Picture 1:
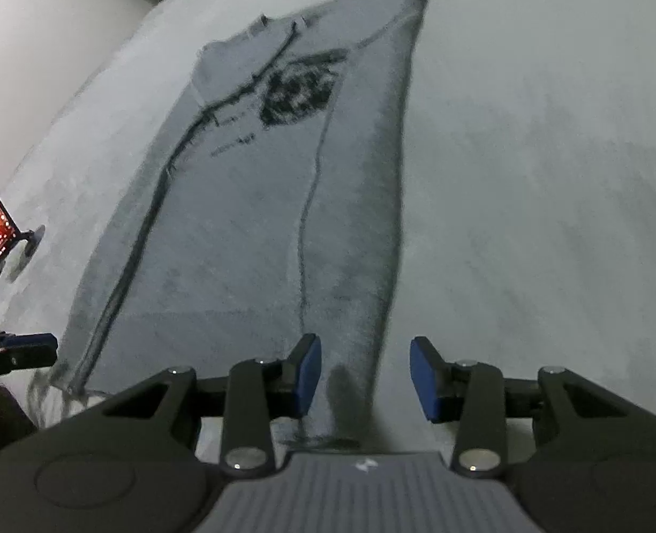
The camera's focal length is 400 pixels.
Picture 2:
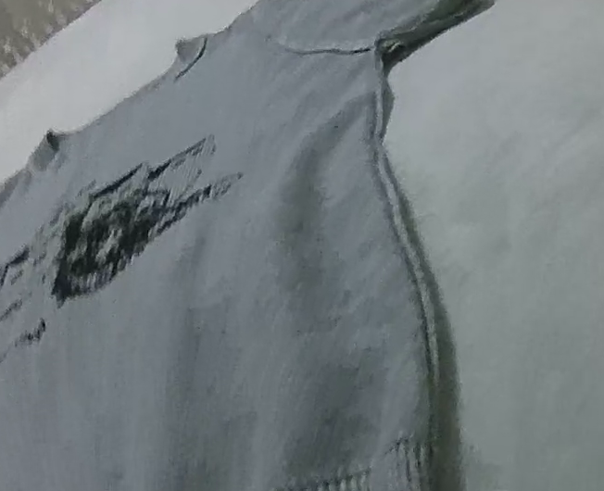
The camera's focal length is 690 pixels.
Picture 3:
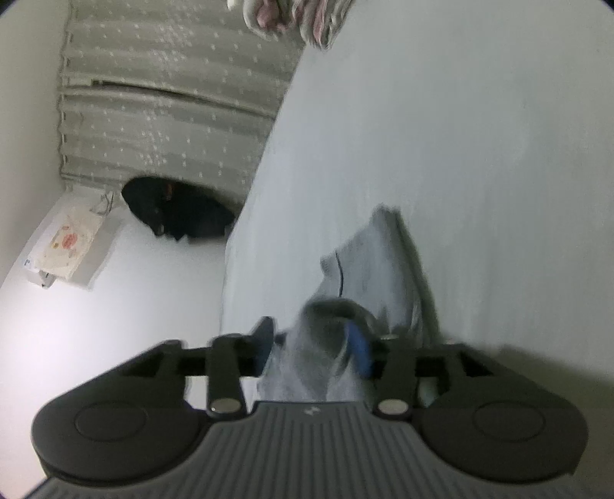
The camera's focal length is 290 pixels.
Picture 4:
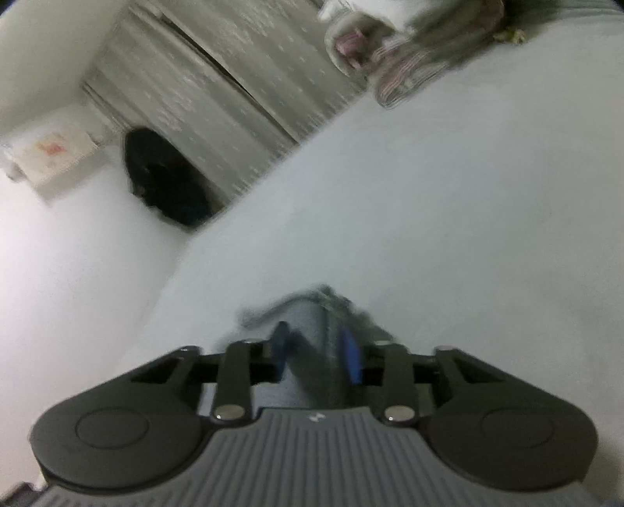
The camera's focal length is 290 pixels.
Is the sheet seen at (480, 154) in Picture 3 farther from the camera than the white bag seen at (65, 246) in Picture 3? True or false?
False
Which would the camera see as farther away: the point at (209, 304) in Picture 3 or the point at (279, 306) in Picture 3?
point at (209, 304) in Picture 3
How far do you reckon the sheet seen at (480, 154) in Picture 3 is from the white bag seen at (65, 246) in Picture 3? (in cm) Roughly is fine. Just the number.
253
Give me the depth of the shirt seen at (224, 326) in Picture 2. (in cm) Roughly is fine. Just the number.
23
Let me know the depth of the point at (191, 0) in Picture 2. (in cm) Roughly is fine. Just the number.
78
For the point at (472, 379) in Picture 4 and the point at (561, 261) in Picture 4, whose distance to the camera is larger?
point at (561, 261) in Picture 4
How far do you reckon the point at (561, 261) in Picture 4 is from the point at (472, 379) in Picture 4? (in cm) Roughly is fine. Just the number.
10
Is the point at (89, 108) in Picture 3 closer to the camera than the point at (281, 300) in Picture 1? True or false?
False
